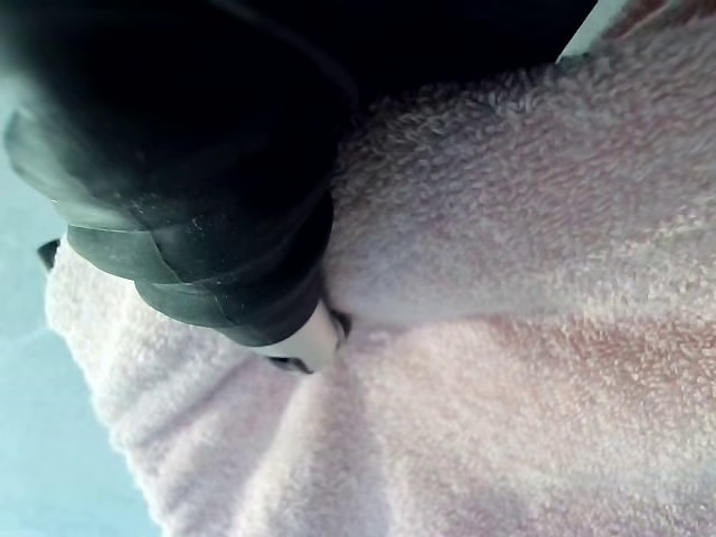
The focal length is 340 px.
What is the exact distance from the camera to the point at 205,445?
0.356 ft

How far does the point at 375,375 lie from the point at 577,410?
0.189 feet

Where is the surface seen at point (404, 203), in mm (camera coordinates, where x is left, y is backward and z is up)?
(-11, -67, 16)

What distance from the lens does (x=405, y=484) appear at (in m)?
0.102

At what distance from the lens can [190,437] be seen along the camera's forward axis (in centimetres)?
10.8

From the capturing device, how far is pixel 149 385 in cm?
10.3

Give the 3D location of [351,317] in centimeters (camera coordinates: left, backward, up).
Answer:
(-0.1, -9.7, -1.0)

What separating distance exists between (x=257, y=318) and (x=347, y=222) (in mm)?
27

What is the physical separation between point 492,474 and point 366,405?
0.040 meters

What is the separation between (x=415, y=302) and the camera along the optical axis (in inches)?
3.39

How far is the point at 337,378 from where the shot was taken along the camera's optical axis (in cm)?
10.6

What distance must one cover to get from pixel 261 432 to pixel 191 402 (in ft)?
0.077

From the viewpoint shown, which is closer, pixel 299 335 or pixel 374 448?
pixel 299 335

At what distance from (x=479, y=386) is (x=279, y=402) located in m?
0.061

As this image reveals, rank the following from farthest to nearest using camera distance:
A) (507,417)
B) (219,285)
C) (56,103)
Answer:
(507,417), (219,285), (56,103)

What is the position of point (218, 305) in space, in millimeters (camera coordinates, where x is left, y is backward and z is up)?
(23, -61, -4)

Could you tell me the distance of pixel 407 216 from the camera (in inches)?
2.68

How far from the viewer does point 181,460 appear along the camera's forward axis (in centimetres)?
10.9

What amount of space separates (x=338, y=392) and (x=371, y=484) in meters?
0.030

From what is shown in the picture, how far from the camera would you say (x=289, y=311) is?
0.067 meters

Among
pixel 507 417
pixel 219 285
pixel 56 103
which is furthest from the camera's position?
pixel 507 417

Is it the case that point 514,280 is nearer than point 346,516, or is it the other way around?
point 514,280

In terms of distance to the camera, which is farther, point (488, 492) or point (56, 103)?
point (488, 492)
